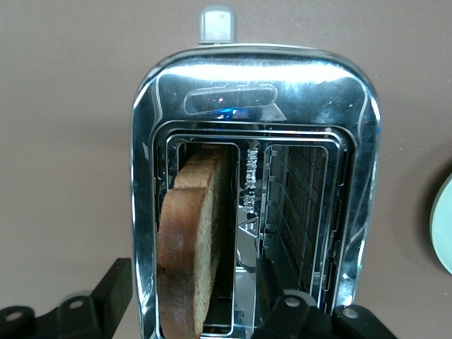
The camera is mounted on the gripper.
Measured at the fingertips, my distance to the toaster at <292, 111> is 0.10 m.
The distance separating the pale mint-green plate at <444, 212> from the fingertips is 0.35 m.
